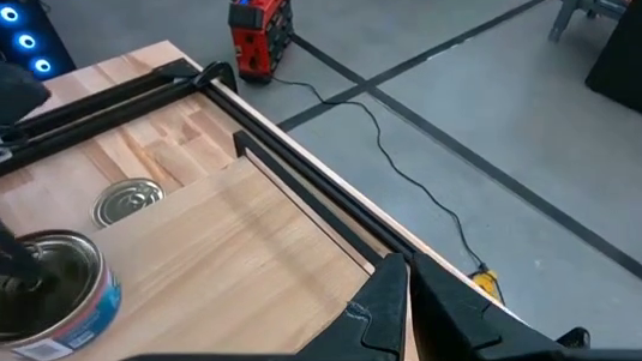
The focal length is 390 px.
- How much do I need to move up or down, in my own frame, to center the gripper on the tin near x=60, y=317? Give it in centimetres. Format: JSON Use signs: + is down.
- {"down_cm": 10}
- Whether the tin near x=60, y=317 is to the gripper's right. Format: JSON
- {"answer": false}
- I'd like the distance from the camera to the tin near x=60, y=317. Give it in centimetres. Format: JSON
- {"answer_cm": 25}
